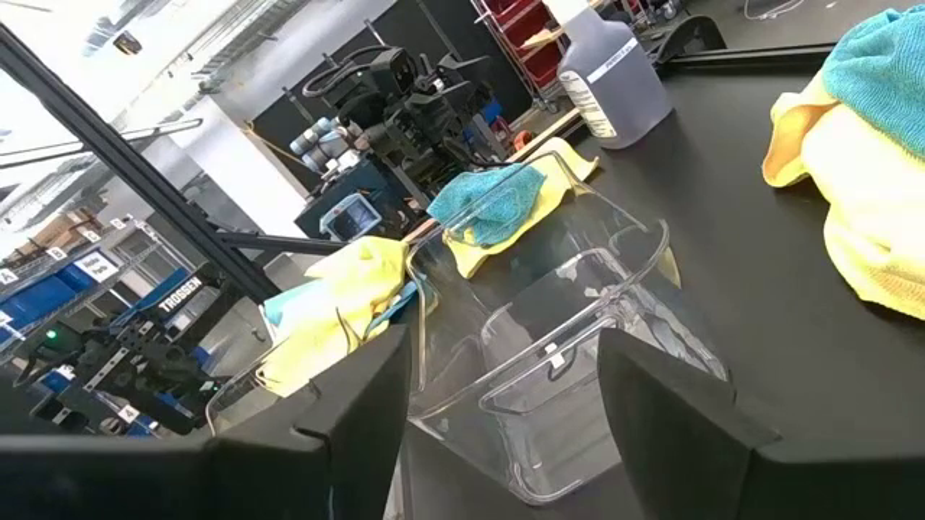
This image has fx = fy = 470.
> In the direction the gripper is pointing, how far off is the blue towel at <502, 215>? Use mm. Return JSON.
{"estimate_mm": 298}
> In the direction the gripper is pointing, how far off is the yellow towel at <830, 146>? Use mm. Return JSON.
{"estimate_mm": 211}
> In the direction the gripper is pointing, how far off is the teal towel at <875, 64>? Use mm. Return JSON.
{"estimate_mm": 223}
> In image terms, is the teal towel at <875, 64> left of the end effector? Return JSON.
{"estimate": false}
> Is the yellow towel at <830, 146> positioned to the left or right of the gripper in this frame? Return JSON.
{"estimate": "right"}
